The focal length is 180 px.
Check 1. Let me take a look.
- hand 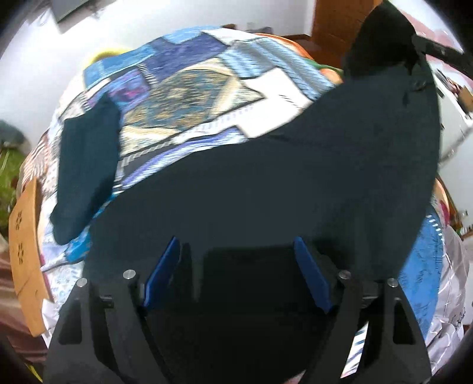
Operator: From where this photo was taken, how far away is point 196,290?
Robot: Approx. 10.9 cm
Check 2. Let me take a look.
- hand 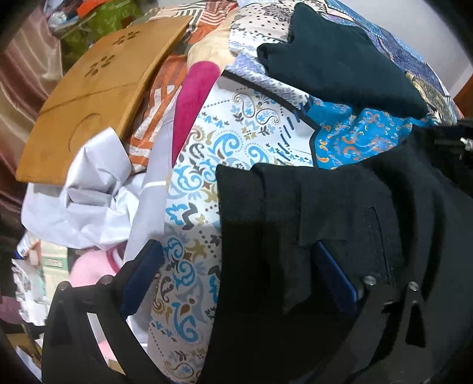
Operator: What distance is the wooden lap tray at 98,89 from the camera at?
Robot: Approx. 20.3 cm
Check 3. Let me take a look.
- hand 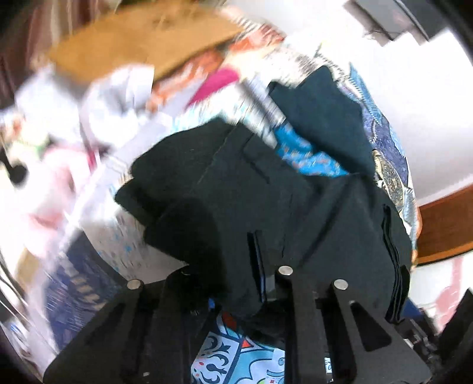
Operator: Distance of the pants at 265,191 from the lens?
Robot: Approx. 17.0 cm
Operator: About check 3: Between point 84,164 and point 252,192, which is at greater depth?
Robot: Point 84,164
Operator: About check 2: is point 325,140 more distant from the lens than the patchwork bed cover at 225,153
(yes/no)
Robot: Yes
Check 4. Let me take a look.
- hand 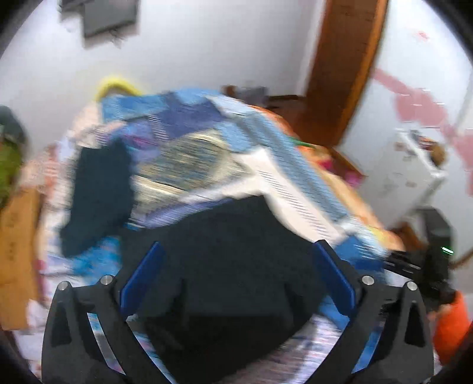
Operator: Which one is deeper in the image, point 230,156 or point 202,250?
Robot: Point 230,156
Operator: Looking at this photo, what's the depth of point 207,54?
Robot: Approx. 120.1 cm
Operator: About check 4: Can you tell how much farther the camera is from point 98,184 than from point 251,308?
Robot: Approx. 17.9 cm
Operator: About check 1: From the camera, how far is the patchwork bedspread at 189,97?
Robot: Approx. 26.5 cm
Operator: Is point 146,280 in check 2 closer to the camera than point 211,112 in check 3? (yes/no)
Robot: Yes
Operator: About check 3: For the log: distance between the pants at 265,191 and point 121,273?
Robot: Approx. 15.0 cm
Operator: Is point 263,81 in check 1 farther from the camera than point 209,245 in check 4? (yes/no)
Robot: Yes
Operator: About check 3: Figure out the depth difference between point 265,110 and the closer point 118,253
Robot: Approx. 12.2 cm
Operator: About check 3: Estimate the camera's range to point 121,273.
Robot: Approx. 11.5 cm
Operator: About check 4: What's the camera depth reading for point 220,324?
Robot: Approx. 16.2 cm
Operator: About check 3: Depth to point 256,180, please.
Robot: Approx. 16.8 cm
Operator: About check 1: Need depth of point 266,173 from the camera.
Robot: Approx. 14.6 cm
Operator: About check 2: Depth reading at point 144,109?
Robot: Approx. 23.4 cm
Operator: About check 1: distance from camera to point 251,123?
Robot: Approx. 23.8 cm
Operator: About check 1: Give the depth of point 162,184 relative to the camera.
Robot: Approx. 16.0 cm
